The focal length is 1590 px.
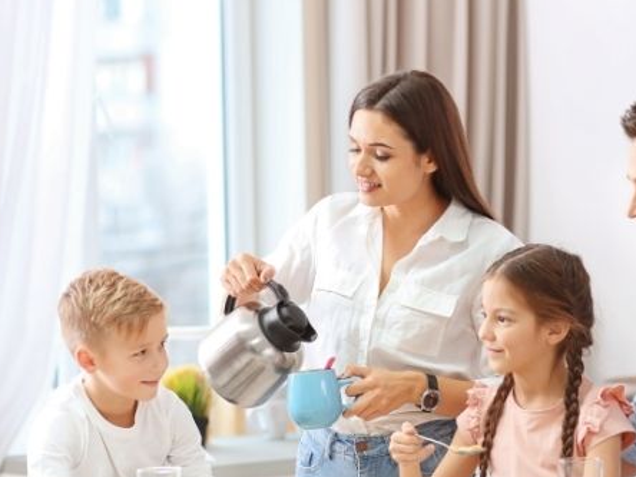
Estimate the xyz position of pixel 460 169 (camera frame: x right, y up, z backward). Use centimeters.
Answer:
(26, 12, -289)

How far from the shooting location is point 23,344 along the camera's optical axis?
4098 millimetres

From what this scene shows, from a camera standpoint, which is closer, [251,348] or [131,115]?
[251,348]

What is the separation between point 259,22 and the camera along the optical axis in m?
4.91

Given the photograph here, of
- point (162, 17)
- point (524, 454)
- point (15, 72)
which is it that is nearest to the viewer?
point (524, 454)

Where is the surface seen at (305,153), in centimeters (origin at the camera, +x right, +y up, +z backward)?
(-4, 25, -477)

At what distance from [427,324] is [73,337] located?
631 millimetres

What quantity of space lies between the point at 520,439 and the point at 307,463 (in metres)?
0.52

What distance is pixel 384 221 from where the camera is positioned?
296cm

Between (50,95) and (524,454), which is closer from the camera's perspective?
(524,454)

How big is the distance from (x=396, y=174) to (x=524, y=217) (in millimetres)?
2139

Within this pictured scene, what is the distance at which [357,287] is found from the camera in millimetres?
2891

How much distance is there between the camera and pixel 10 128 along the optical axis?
4.05m

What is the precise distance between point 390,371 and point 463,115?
2.28 meters

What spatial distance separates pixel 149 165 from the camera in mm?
4756

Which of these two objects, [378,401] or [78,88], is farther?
[78,88]

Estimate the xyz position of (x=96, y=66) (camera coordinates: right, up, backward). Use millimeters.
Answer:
(-641, 498, -4596)

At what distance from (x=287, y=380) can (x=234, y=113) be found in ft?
7.60

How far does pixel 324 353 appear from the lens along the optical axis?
2.96 metres

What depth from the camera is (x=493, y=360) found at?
98.2 inches

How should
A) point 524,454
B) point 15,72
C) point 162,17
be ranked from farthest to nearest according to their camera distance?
point 162,17 > point 15,72 > point 524,454

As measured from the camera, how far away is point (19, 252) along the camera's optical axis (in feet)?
13.4

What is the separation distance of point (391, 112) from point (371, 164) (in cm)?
10
